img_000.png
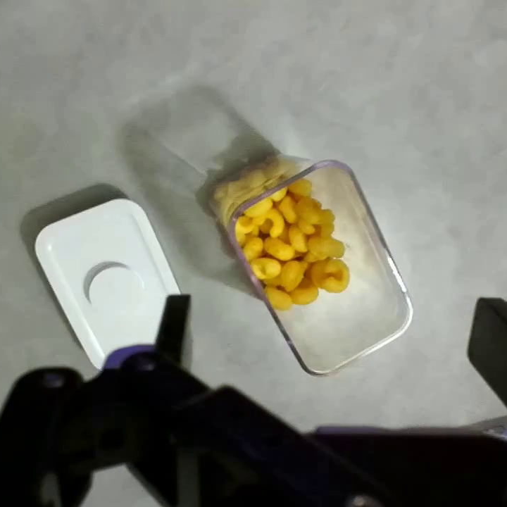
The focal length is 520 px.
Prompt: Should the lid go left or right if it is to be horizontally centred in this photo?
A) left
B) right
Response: B

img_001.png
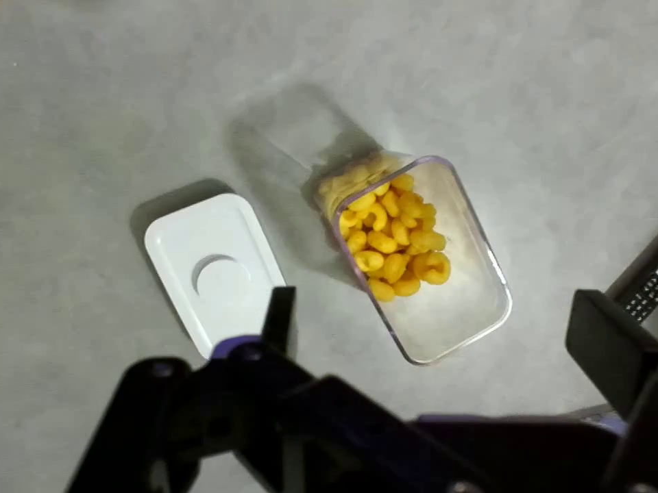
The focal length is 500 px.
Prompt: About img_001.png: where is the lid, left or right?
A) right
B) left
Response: B

